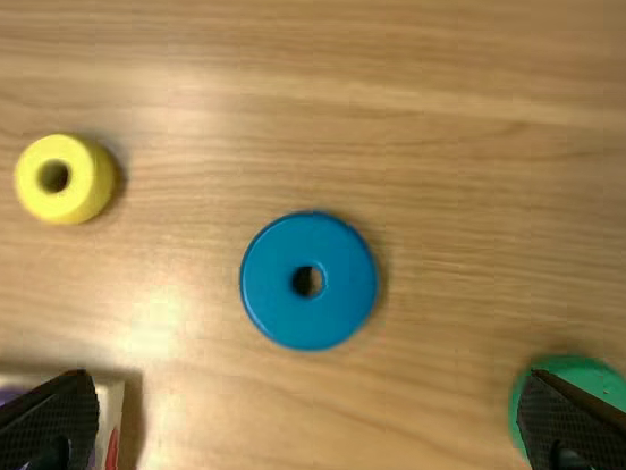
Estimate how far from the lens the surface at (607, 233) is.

217mm.

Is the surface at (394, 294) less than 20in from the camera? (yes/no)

Yes.

